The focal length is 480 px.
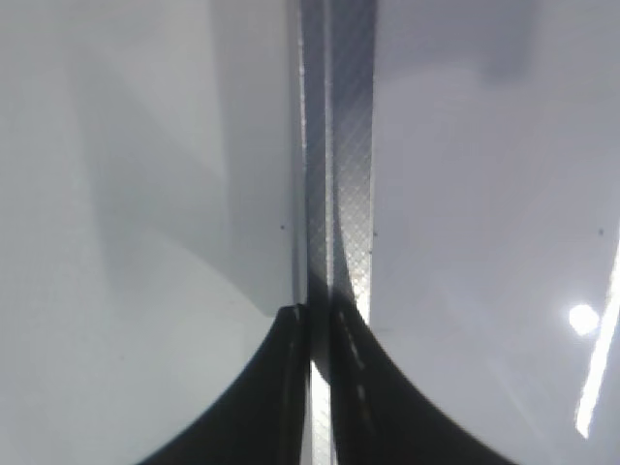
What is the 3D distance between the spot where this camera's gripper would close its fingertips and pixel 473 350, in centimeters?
3.9

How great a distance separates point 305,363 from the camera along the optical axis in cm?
9.6

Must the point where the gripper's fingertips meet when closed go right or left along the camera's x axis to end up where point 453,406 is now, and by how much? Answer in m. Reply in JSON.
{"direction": "right", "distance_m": 0.037}

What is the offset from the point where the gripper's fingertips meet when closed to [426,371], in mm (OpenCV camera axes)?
(28, 5, 5)

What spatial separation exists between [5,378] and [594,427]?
15.8 cm

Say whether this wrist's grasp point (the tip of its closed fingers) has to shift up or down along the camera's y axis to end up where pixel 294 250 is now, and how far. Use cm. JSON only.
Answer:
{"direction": "up", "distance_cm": 2.8}

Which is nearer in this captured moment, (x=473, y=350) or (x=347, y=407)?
(x=347, y=407)

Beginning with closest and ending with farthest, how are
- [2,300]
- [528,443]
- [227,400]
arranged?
1. [227,400]
2. [2,300]
3. [528,443]

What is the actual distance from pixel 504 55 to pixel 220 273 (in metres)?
0.075

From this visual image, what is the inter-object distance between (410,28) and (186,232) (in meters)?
0.062

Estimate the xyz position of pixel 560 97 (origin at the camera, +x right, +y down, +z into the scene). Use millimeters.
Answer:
(51, -25, 99)

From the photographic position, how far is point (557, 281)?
0.117 metres

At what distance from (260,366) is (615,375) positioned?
10.5 cm

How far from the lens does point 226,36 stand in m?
0.089

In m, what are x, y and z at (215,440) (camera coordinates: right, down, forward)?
(-0.013, 0.031, 0.066)

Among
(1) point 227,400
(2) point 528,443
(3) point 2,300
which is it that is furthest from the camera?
(2) point 528,443

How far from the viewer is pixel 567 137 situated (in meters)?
0.103

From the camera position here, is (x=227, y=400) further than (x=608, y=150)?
No

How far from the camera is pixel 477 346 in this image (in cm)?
12.3

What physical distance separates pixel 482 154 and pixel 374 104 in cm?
2.7

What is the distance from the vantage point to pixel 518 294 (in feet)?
0.386

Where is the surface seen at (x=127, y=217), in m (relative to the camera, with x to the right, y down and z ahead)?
(-0.039, 0.000, 0.102)

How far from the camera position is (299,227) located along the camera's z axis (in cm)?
10.6

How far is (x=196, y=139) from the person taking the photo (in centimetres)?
9.5

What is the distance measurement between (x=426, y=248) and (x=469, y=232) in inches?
0.40

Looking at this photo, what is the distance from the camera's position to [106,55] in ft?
0.287

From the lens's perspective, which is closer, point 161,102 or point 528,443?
point 161,102
